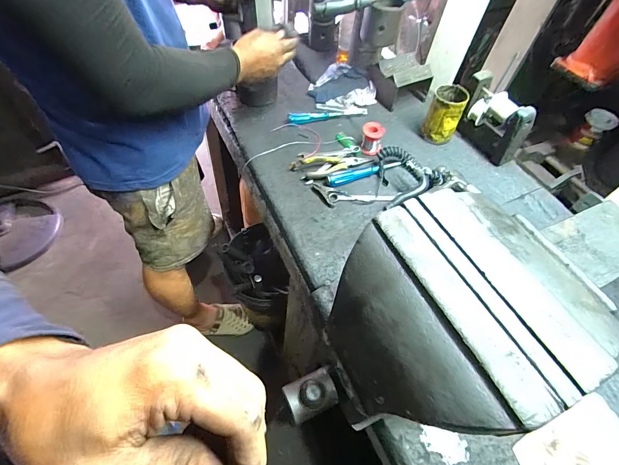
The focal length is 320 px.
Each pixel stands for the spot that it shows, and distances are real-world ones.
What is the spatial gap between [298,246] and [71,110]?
45.1 centimetres

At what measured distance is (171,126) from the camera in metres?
0.65

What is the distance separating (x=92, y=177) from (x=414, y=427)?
724 mm

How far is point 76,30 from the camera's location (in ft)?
1.31

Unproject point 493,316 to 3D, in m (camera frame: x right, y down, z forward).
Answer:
(0.145, 0.066, 0.254)

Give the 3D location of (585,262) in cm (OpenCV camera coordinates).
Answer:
(37.5, 4.0, 43.8)

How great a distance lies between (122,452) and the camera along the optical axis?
5.64 inches

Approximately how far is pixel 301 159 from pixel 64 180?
5.023 ft

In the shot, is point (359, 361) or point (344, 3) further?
point (344, 3)

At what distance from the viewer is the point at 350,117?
0.83 meters

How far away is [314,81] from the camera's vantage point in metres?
0.94

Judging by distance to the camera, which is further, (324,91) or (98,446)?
(324,91)

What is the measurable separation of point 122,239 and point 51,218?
1.289 ft

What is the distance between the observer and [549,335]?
24.6 cm

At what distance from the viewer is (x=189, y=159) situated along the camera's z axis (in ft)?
2.43

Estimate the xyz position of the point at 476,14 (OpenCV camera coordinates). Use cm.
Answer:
(45.7, -59.6, 88.1)

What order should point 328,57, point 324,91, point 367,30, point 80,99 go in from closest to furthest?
point 80,99 → point 367,30 → point 324,91 → point 328,57

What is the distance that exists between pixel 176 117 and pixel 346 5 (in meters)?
0.42

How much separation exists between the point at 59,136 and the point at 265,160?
1.262 feet

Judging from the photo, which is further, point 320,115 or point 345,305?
point 320,115

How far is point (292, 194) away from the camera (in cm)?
68.6

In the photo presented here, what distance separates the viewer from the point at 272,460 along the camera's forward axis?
1116 mm

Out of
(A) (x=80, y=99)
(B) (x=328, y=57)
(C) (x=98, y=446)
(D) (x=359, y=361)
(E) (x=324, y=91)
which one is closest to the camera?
(C) (x=98, y=446)
